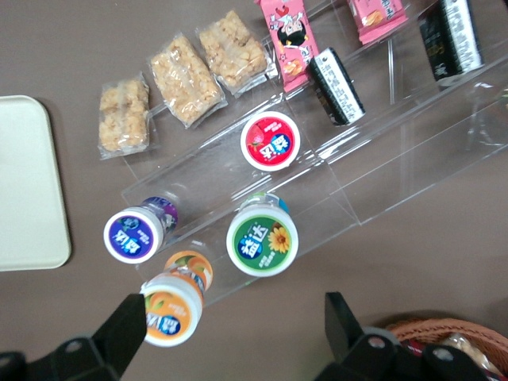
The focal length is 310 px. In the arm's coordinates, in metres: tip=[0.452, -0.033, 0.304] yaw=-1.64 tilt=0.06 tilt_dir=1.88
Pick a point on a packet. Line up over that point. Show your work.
Packet: at (295, 45)
Where the gripper would land: (251, 245)
Error right in the image ≈ 0.044 m
Error up in the image ≈ 0.191 m
Image right, in the arm's axes = (cos(yaw), sin(yaw)) = (cos(-1.64), sin(-1.64)) = (-0.069, -0.998)
Image up, in the arm's axes = (-sin(yaw), cos(yaw)) = (0.998, -0.069)
Move = error right × image right + error up × image up = 0.044 × (-0.069, -0.998) + 0.191 × (0.998, -0.069) = (0.188, -0.057) m
New position = tip + move = (0.452, -0.033) + (0.188, -0.057) = (0.640, -0.090) m
Distance to move = √(0.188² + (-0.057)²) = 0.196 m
Already lined up (within 0.02 m)? 0.196 ≥ 0.02, so no
